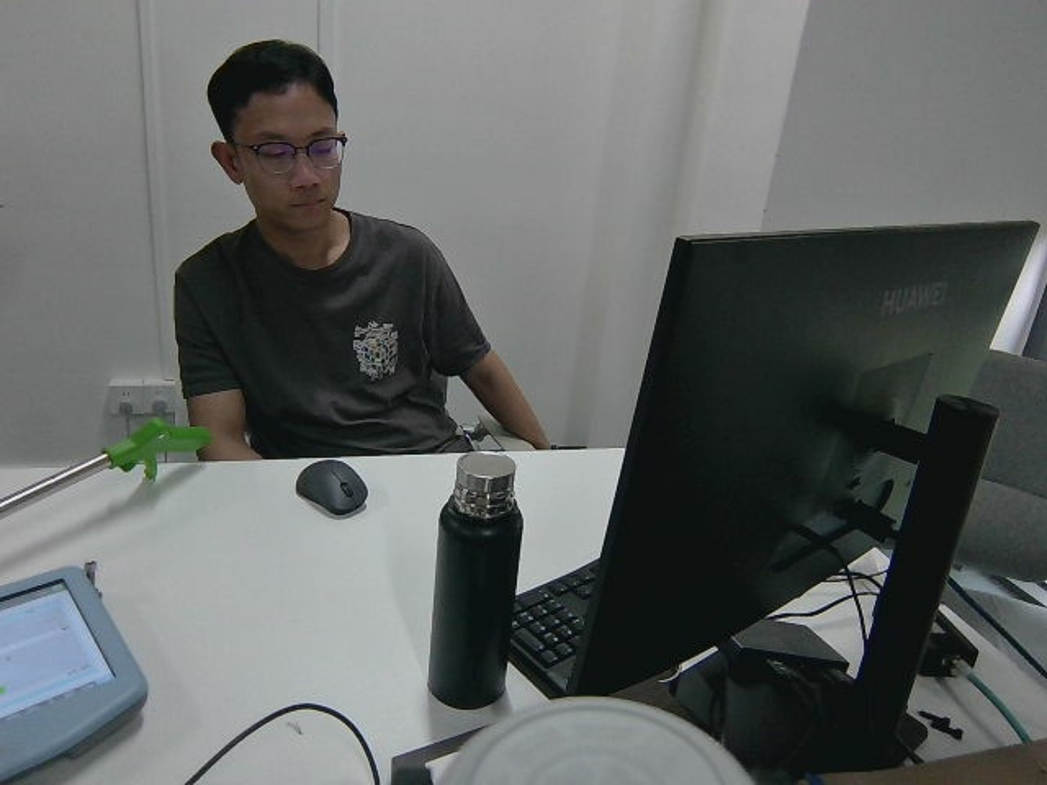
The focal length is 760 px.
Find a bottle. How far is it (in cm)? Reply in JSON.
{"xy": [481, 522], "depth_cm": 60.5}
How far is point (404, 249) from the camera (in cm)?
129.2
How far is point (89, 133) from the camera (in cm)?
186.6
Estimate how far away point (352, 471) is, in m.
0.971
